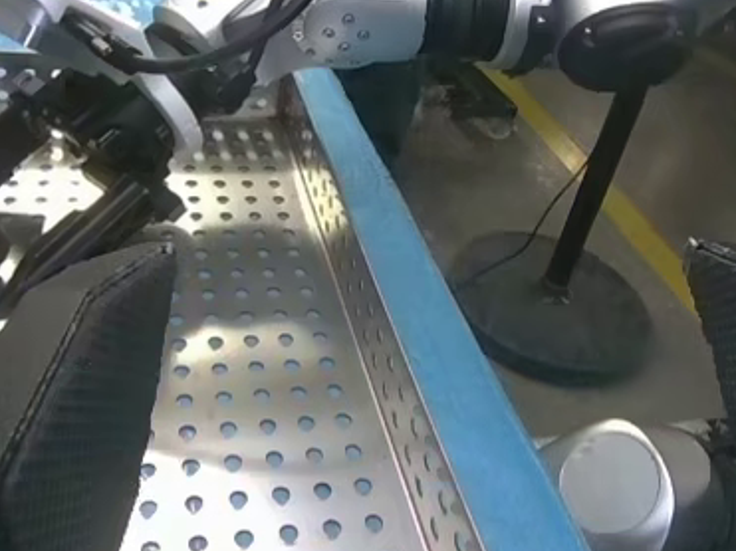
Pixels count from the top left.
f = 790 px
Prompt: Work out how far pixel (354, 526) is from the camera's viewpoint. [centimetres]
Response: 26.2 cm

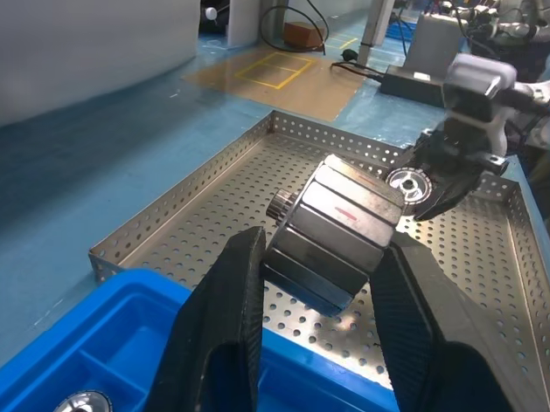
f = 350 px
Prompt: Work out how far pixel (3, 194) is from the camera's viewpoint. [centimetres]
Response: 38.5 cm

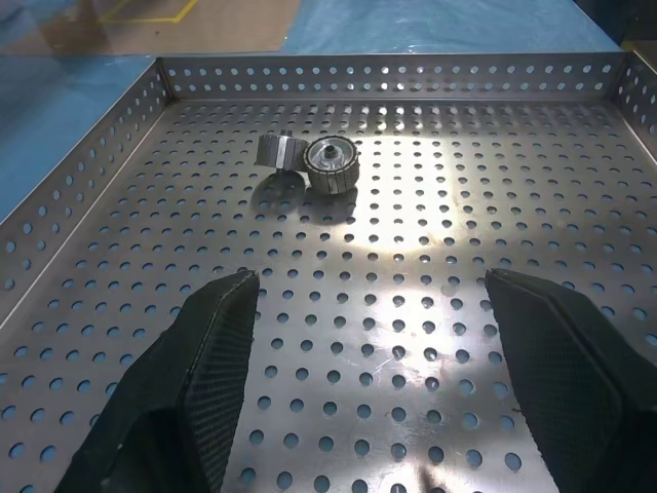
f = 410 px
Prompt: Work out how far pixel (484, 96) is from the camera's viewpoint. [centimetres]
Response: 33.6 cm

